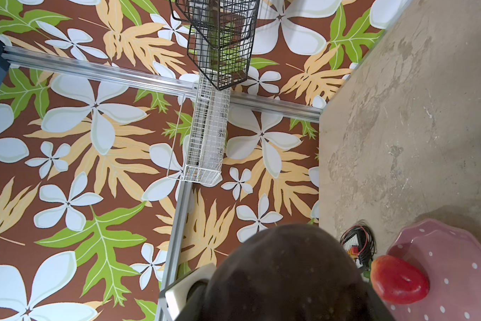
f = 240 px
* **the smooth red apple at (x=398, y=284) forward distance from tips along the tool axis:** 16 cm
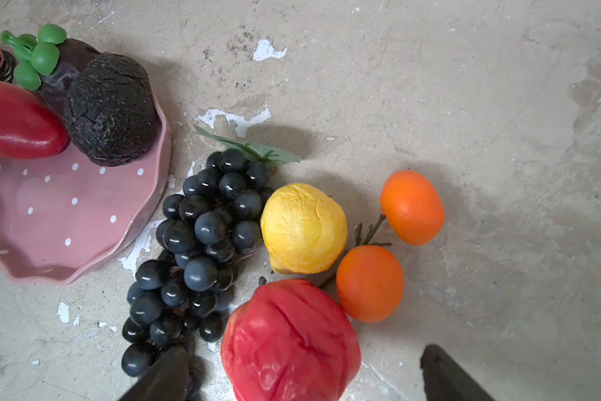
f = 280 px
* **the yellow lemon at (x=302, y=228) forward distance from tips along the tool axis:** 7 cm
